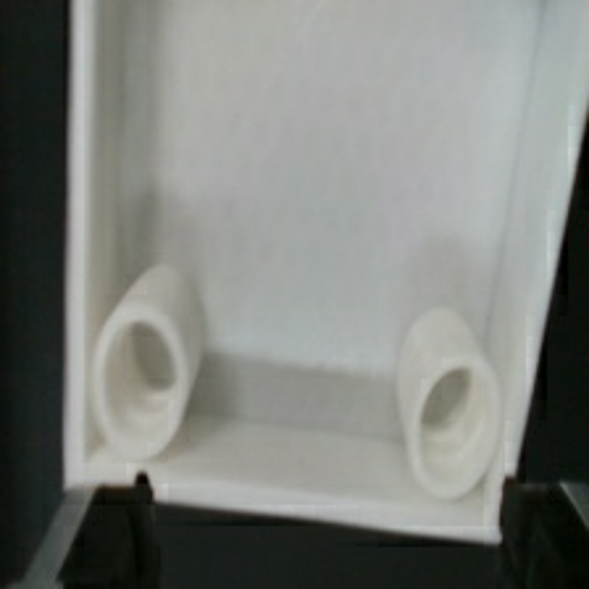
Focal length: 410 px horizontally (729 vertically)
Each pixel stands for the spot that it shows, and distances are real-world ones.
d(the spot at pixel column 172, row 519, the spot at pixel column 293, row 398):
0.068 m.
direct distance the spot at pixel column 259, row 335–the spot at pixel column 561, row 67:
0.140 m.
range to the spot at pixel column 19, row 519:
0.202 m.
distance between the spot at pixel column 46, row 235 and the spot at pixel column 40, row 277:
0.011 m.
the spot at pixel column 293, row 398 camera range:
0.197 m.
